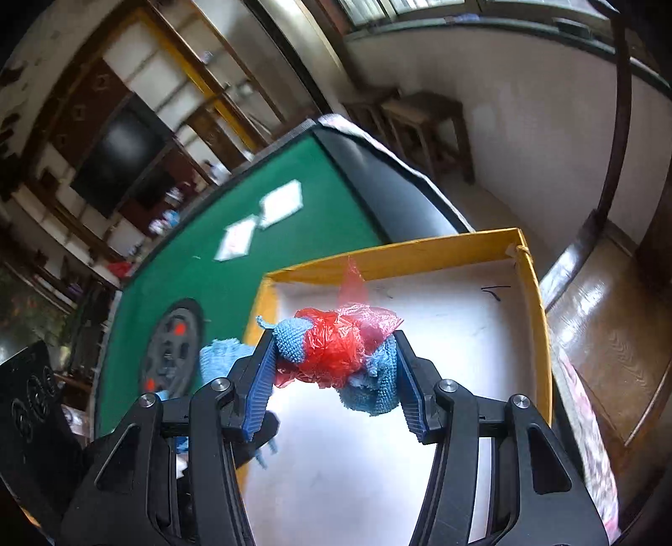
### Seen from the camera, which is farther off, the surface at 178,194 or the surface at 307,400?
The surface at 178,194 is the farther one.

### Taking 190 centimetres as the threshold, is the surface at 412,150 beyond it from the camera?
No

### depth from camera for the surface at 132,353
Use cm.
Estimated at 43.5 centimetres.

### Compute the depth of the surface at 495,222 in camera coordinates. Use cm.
Looks like 104.6 centimetres.

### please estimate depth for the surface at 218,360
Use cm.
Depth: 12.0 centimetres.

